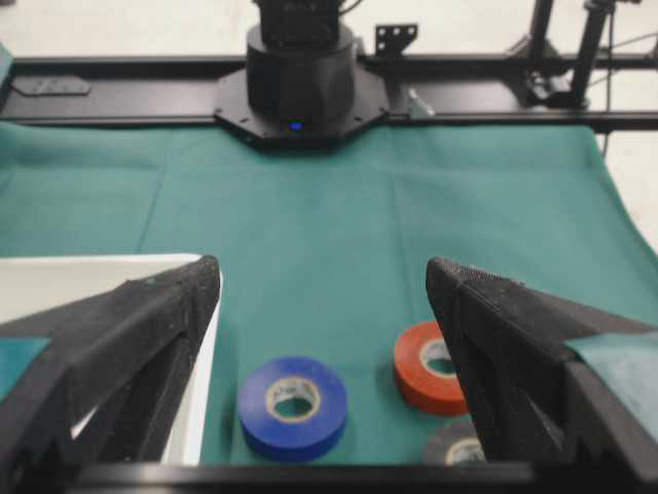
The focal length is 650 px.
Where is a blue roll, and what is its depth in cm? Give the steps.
Pixel: (280, 437)
Edges: (239, 409), (346, 409)
Apparent span = 346 - 239 = 107 px
Physical span ~ 7.4 cm
Depth = focal length * physical span / apparent span = 650 * 7.4 / 107 = 45.0 cm
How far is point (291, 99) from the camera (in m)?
0.75
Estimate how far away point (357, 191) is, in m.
0.69
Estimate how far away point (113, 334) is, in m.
0.10
